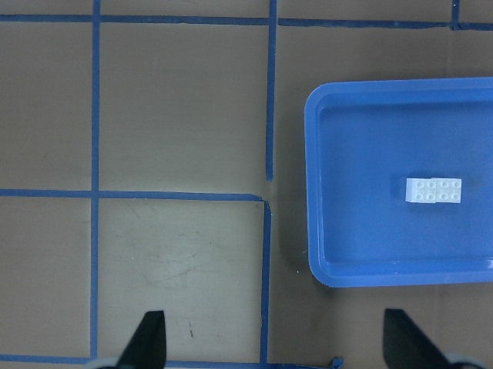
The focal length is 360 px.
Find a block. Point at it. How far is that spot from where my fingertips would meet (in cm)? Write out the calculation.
Where the fingertips would meet: pixel (276, 313), depth ~ 16.0 cm
Block: pixel (449, 187), depth ~ 47.1 cm
Ahead = object depth - fingertip depth = 47.1 - 16.0 = 31.1 cm
Right of the fingertips ~ 25.3 cm
Down from the fingertips ~ -5.5 cm
Distance = sqrt(ahead**2 + right**2 + down**2) = sqrt(31.1**2 + 25.3**2 + (-5.5)**2) = 40.5 cm
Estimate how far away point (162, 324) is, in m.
0.139
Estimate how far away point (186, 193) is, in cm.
49.5
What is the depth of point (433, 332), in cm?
50.0
